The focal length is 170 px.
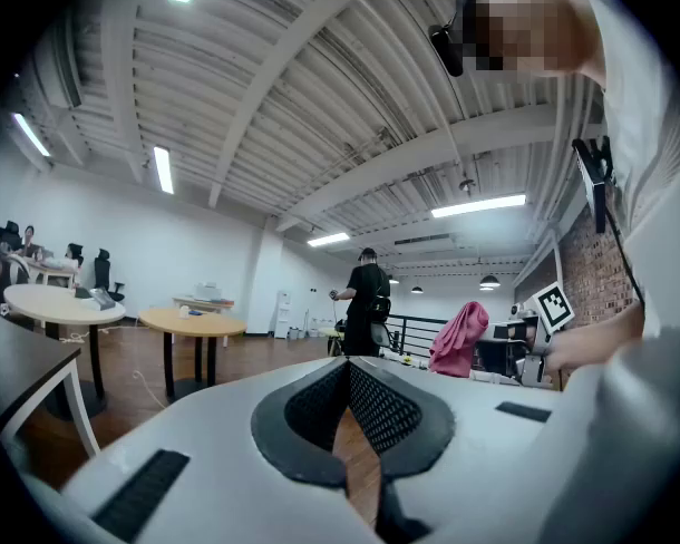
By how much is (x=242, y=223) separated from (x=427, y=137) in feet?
13.121

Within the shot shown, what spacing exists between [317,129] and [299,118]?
24.9cm

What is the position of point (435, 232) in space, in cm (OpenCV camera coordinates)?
(197.8, -82.8, 315.9)

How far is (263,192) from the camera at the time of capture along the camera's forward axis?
3091 millimetres

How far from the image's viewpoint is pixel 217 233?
10.713 ft

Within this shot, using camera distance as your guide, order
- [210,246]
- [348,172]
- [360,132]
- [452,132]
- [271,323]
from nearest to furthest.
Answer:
[452,132]
[360,132]
[348,172]
[210,246]
[271,323]

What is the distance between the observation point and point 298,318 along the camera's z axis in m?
4.741

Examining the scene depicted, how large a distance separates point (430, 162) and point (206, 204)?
423.8cm

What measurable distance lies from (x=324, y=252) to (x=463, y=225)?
3.989m

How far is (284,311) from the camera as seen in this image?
412.5cm

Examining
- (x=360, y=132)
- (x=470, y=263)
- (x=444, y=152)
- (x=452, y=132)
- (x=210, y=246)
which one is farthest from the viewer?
(x=470, y=263)

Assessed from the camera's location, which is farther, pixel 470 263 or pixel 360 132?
pixel 470 263

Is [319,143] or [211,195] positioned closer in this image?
[319,143]

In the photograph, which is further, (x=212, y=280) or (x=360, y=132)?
(x=212, y=280)

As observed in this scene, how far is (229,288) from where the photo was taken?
3.468 metres

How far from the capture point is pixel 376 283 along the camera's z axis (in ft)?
5.429

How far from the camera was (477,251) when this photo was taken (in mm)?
3668

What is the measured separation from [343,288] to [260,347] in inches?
140.09

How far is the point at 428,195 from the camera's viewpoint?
251.5cm

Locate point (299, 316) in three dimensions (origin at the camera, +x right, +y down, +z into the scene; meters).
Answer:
(-1.196, 1.293, 4.776)

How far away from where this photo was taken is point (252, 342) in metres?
3.211

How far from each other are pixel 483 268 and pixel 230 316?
7.925m

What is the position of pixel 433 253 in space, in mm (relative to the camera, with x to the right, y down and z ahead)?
(2879, -573, 4779)
